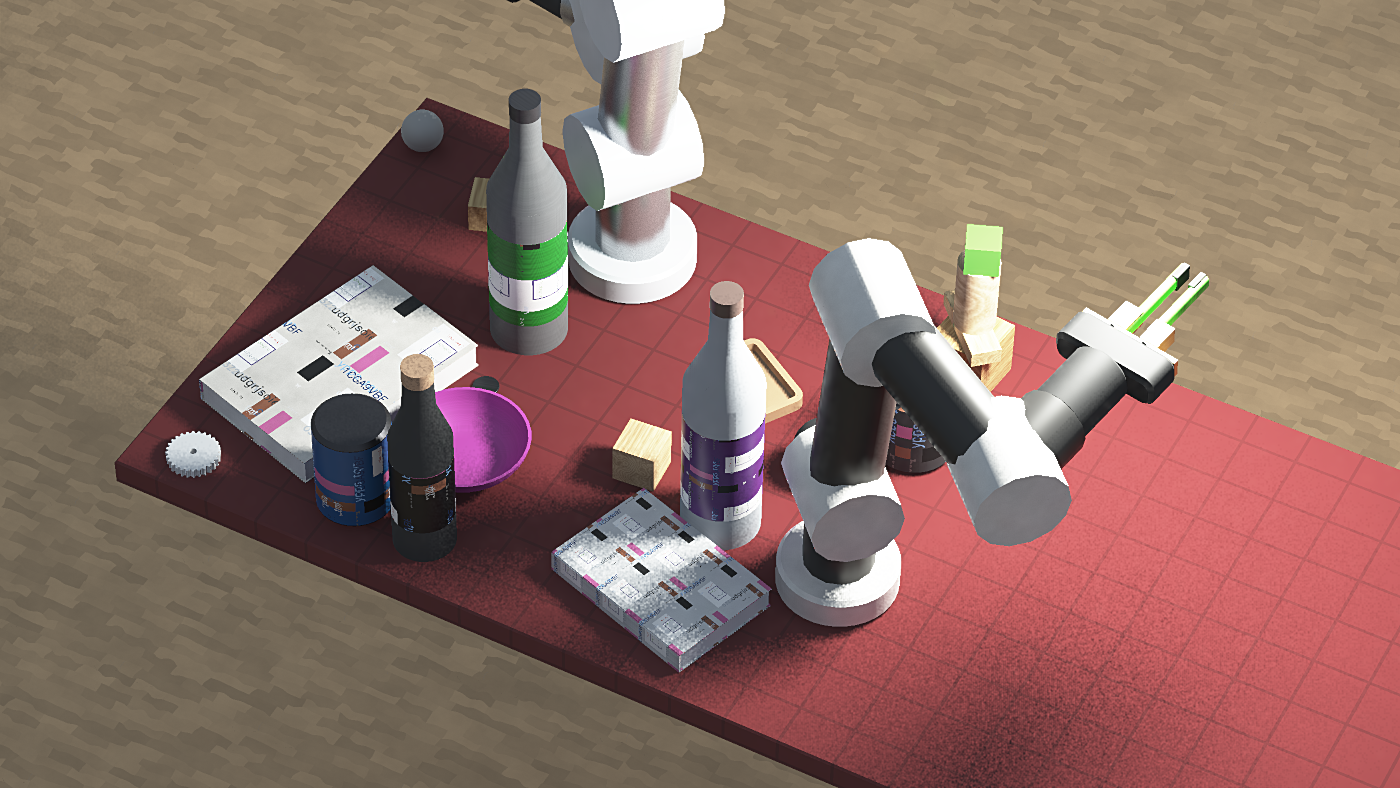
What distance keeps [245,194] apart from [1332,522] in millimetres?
1964

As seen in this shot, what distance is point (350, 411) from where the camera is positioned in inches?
158.67

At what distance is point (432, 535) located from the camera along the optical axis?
4027mm

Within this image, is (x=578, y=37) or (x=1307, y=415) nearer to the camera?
(x=578, y=37)

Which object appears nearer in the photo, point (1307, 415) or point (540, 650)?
point (540, 650)

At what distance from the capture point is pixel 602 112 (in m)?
4.150

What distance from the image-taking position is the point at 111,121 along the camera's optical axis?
225.18 inches

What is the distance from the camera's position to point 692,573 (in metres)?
4.015

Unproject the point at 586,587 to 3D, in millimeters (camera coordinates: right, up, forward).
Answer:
(-104, -177, 4014)

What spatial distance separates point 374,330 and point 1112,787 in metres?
0.860

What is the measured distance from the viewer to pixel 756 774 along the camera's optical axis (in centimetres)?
499.1

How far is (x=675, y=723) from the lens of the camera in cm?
504.0

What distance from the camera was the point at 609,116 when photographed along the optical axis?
413.9 centimetres

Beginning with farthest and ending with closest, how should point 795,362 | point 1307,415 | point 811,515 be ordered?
point 1307,415, point 795,362, point 811,515

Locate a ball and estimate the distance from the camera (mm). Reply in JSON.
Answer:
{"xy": [422, 130], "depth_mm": 4398}

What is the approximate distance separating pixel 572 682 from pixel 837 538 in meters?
1.207

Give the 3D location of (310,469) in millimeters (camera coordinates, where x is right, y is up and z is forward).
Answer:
(-366, -71, 4113)

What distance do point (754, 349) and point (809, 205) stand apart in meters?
1.409

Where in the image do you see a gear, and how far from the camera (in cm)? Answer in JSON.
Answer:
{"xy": [193, 454], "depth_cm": 412.7}
